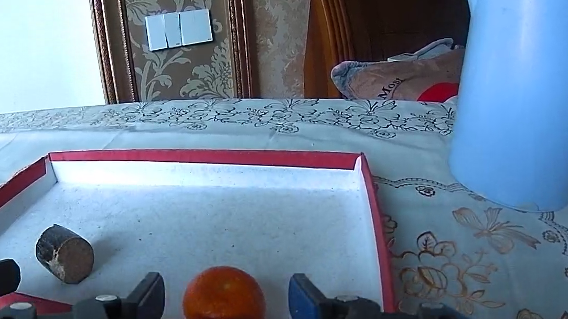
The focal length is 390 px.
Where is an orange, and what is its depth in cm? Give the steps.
Pixel: (224, 294)
Opposite edges: (184, 293), (264, 298)
Span in pixels = sqrt((264 - 184)**2 + (298 - 293)**2) = 80 px
Actual span ~ 4.2 cm
Distance = focal length * actual span / span in pixels = 390 * 4.2 / 80 = 20.5 cm
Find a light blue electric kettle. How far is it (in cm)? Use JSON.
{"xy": [524, 127], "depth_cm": 26.0}
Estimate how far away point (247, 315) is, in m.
0.19
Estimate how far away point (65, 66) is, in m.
0.88
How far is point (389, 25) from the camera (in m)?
1.21
